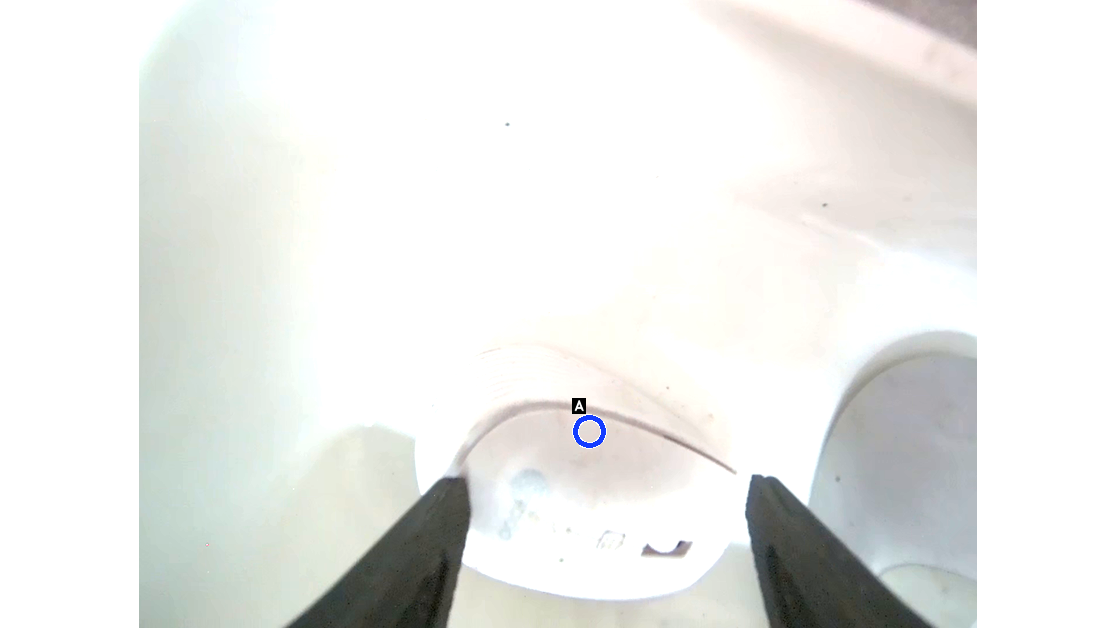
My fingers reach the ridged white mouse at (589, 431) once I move 0.2 inches left, 0.3 inches up and 0.5 inches forward.
